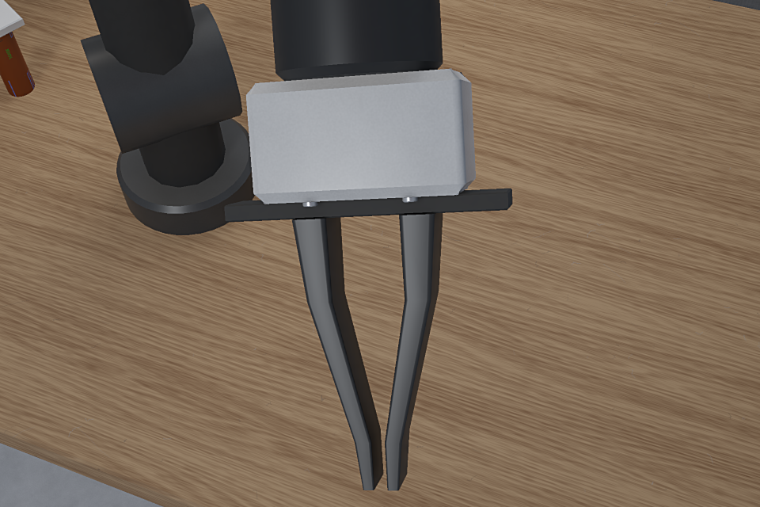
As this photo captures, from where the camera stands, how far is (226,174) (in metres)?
0.758

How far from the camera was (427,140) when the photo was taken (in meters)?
0.313

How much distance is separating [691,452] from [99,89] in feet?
1.513

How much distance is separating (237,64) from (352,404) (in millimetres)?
598

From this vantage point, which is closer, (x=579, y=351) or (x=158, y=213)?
(x=579, y=351)

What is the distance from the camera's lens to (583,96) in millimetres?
844

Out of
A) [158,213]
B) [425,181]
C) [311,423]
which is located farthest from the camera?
[158,213]

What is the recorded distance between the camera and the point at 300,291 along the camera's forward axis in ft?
2.406

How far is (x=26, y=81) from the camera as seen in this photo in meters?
0.858

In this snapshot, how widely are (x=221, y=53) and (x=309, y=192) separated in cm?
37.7

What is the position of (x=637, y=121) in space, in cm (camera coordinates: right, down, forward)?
(21.7, -11.1, 82.4)

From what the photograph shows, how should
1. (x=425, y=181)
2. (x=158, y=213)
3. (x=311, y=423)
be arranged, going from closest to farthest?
(x=425, y=181) → (x=311, y=423) → (x=158, y=213)

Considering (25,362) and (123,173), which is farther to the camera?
(123,173)

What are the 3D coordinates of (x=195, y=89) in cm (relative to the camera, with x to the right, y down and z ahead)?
(-12.7, -11.2, 67.3)

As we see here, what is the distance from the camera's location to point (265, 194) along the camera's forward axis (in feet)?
1.074

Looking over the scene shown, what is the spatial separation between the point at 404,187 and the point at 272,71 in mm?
584

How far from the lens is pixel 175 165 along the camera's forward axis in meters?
0.732

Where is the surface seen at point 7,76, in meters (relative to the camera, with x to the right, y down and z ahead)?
(-0.321, -0.153, 0.846)

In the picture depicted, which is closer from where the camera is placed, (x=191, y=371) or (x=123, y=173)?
(x=191, y=371)

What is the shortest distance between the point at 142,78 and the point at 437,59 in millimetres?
389

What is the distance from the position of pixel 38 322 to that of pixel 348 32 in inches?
19.76

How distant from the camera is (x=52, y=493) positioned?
131.5cm

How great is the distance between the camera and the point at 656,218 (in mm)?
764
